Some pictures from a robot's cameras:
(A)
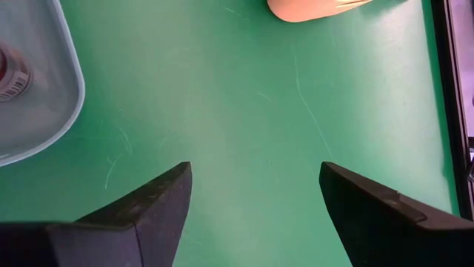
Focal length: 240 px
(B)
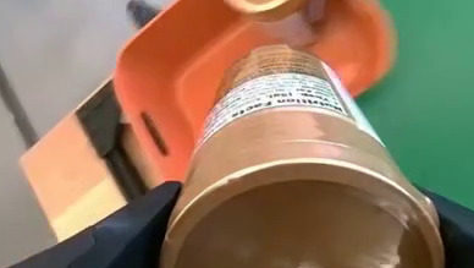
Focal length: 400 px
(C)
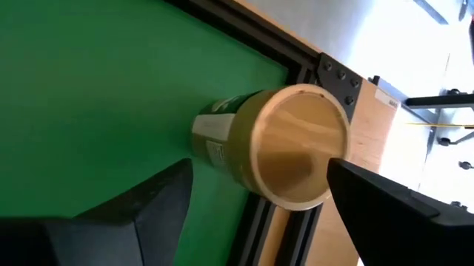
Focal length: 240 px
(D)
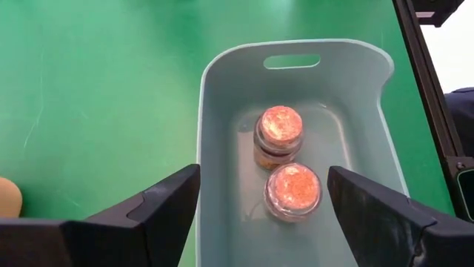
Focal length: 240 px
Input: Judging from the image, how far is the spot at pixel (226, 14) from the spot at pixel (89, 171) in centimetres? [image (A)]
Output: The spot at pixel (226, 14) and the spot at pixel (89, 171) sit about 20 cm from each other.
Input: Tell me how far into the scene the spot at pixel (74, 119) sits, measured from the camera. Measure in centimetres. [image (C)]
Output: From the lens, the spot at pixel (74, 119) is about 17 cm away.
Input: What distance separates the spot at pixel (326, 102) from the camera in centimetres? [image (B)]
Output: The depth of the spot at pixel (326, 102) is 10 cm.
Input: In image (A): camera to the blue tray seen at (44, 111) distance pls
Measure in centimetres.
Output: By my estimate, the blue tray seen at (44, 111) is 19 cm from the camera.
